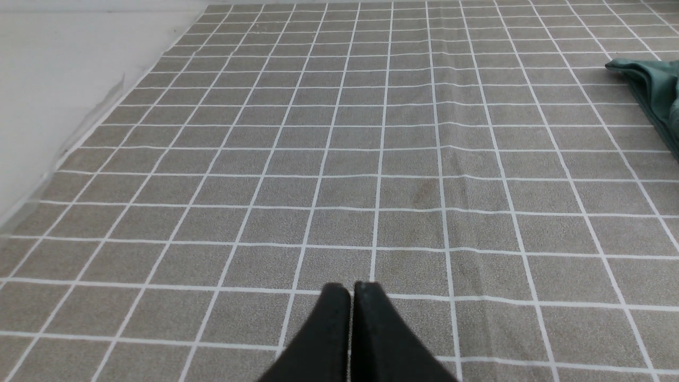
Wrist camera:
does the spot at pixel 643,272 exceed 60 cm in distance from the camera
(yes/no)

No

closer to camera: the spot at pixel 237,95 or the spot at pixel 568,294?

spot at pixel 568,294

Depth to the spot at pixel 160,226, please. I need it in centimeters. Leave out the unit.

35.0

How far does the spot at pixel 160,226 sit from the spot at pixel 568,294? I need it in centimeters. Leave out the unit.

27.6

